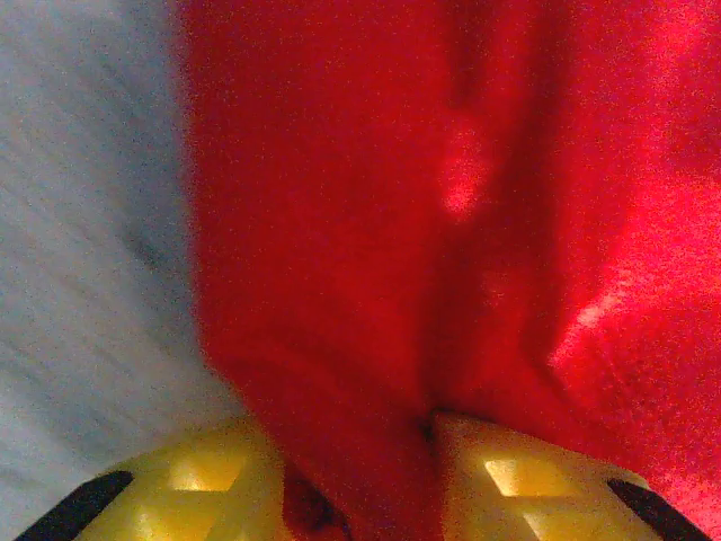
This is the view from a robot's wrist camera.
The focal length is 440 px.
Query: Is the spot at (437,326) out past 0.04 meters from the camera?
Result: Yep
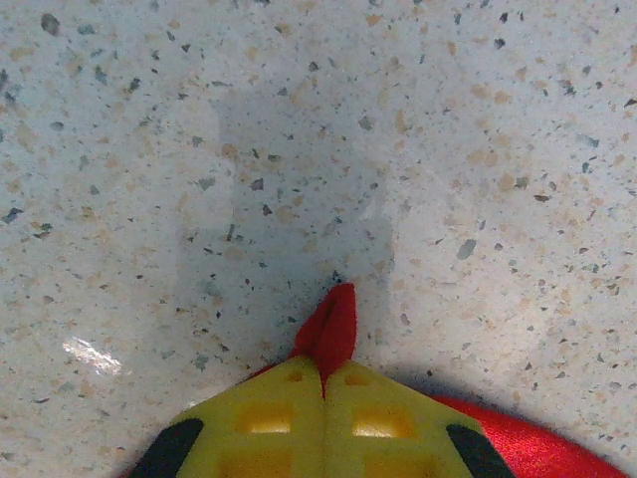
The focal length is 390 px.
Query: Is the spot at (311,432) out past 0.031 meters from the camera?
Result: Yep
